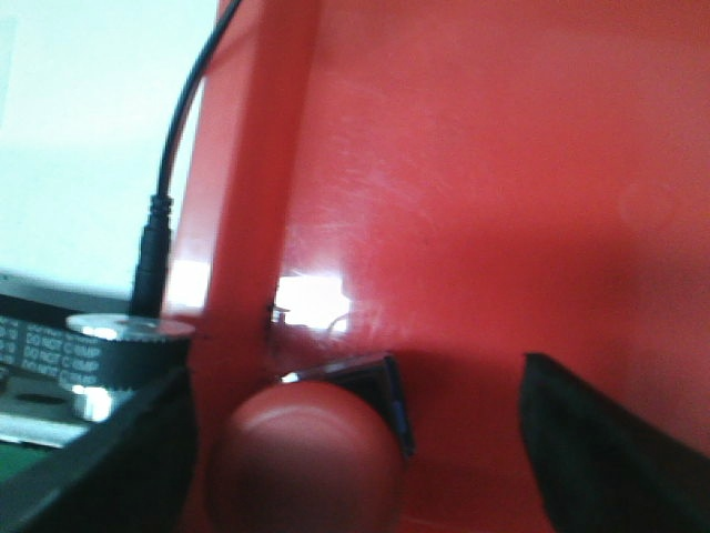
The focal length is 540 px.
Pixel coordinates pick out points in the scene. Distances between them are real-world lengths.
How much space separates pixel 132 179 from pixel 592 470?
6.59 inches

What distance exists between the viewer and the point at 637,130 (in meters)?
0.177

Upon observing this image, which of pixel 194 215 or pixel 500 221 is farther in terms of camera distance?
pixel 500 221

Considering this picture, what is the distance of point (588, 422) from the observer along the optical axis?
8.8cm

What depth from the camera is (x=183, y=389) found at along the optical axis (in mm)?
109

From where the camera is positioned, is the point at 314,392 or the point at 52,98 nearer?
the point at 314,392

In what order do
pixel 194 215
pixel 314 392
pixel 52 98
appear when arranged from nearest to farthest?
1. pixel 314 392
2. pixel 194 215
3. pixel 52 98

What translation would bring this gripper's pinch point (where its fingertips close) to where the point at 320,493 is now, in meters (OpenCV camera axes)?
(-0.009, 0.012, -0.016)

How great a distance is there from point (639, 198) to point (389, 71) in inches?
3.58

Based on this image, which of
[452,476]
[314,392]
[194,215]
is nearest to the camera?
[314,392]

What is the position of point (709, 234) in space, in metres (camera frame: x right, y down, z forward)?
(0.113, -0.006, 0.174)

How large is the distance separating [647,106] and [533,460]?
12.5 centimetres

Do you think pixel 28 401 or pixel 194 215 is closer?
pixel 28 401

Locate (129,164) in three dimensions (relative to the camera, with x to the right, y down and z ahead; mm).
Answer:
(-78, -31, 193)

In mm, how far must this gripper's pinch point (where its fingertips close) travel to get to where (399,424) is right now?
46

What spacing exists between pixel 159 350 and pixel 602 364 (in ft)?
0.439

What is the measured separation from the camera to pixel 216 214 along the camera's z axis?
15.0cm

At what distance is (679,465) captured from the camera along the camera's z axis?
7.3cm

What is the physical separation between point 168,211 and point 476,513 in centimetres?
13.2

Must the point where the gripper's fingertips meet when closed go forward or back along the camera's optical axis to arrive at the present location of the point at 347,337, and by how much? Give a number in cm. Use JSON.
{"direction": "forward", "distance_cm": 6.5}

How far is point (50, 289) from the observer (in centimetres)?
19.3

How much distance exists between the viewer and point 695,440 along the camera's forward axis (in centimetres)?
16.9

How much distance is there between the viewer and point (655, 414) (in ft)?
0.559

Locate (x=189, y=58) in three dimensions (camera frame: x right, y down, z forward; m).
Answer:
(-0.057, -0.069, 0.193)

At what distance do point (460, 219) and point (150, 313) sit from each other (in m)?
0.101

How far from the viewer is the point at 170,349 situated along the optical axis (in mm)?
117

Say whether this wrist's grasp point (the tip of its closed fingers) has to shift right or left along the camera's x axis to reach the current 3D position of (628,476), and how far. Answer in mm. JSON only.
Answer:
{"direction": "right", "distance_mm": 35}
